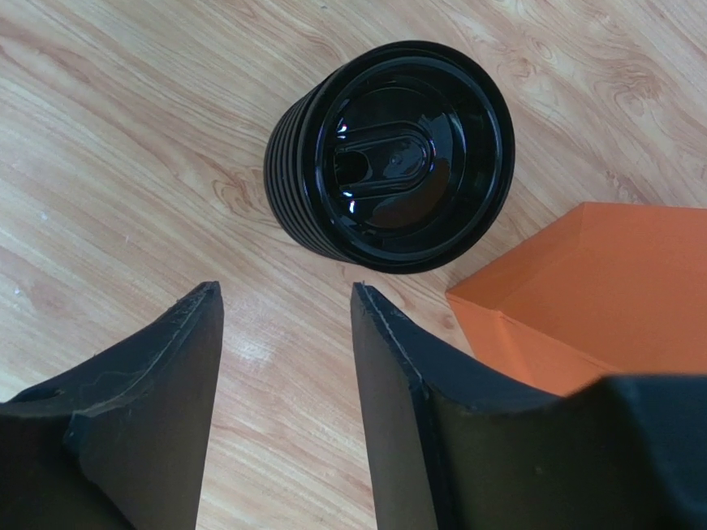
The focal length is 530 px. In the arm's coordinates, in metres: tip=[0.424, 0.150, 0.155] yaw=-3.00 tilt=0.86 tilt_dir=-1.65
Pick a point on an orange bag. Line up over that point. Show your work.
Orange bag: at (654, 274)
Spot straight below the gripper: (228, 255)
Offset right in the picture ~ 0.168 m
Offset up in the picture ~ -0.005 m
Picture right, in the arm's axes = (cos(yaw), sin(yaw)) = (cos(-3.00), sin(-3.00)) = (-0.990, -0.141)
Picture up, in the arm's axes = (-sin(yaw), cos(yaw)) = (0.141, -0.990)
Move = offset right * picture right + offset up * picture up = 0.168 * (-0.990, -0.141) + (-0.005) * (0.141, -0.990) = (-0.167, -0.019) m
Goal = tip + move = (0.424, 0.150) + (-0.167, -0.019) = (0.257, 0.131) m
Distance to move = sqrt((-0.167)**2 + (-0.019)**2) = 0.168 m
Lined up to begin with (within 0.02 m)? 0.168 >= 0.02, so no
